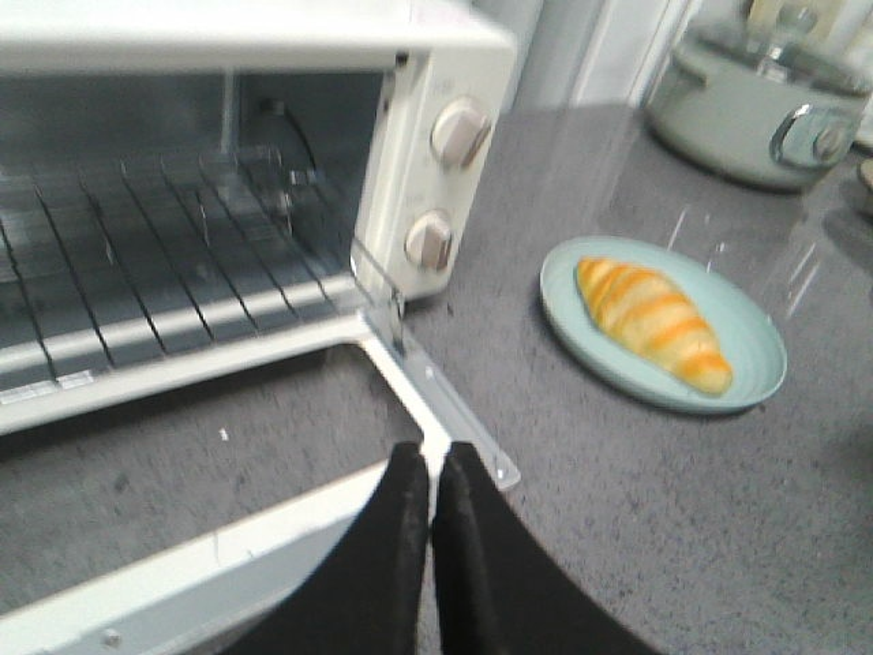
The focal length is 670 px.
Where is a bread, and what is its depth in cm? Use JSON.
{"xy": [634, 303], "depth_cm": 52.4}
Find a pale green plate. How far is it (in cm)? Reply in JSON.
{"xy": [753, 347], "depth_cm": 56.3}
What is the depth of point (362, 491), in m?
0.33
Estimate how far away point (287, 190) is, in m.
0.49
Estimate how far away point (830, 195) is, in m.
0.88
